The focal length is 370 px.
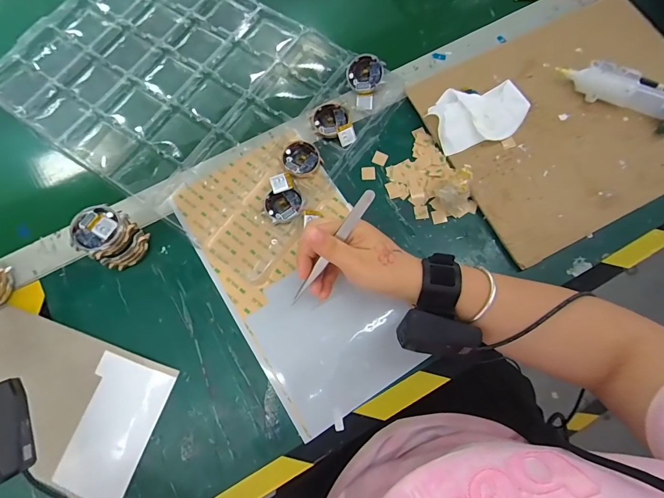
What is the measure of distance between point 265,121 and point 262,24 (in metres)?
0.155

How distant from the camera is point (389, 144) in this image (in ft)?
1.432

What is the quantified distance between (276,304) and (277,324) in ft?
0.070

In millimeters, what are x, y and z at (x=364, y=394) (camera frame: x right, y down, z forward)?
(32, 145, 365)

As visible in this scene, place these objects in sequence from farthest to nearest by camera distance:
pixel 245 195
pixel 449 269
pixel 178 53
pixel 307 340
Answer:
pixel 178 53
pixel 245 195
pixel 307 340
pixel 449 269

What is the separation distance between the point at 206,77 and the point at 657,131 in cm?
54.2

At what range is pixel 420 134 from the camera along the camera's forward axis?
1.433 ft

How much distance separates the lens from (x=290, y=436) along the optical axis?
352mm

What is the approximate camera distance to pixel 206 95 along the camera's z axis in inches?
18.23

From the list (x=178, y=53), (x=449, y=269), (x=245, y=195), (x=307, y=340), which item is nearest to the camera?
(x=449, y=269)

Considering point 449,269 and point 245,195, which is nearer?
point 449,269

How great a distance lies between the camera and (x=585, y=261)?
1.296 feet

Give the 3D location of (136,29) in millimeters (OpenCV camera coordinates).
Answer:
(-258, -290, 485)

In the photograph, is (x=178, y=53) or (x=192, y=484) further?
(x=178, y=53)

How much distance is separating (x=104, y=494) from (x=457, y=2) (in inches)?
28.34

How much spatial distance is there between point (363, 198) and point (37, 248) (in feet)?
1.188

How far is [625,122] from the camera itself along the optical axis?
429 millimetres

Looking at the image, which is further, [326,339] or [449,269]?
[326,339]

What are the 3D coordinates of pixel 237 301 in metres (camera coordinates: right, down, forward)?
(-0.099, 0.055, 0.385)

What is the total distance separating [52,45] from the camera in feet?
1.584

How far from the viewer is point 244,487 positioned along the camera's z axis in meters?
0.343

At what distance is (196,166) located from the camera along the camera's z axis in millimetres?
423

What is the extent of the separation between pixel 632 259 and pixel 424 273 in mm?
248
